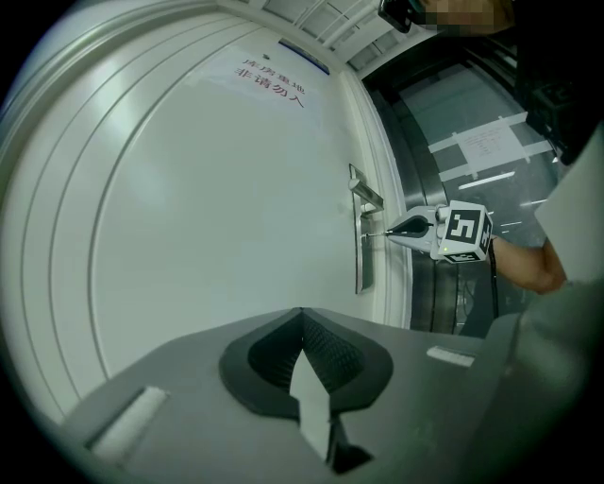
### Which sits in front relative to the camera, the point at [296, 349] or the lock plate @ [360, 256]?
The point at [296, 349] is nearer.

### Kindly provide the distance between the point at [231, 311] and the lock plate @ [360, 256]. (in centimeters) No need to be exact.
My estimate is 28 centimeters.

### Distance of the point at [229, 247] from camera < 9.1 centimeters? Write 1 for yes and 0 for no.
0

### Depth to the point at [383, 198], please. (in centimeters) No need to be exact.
Around 38 centimeters.

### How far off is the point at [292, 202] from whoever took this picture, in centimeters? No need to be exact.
Roughly 23 centimeters.

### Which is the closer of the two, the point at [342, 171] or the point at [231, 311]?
Closer: the point at [231, 311]

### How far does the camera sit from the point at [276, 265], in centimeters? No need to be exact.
Around 20 centimeters.

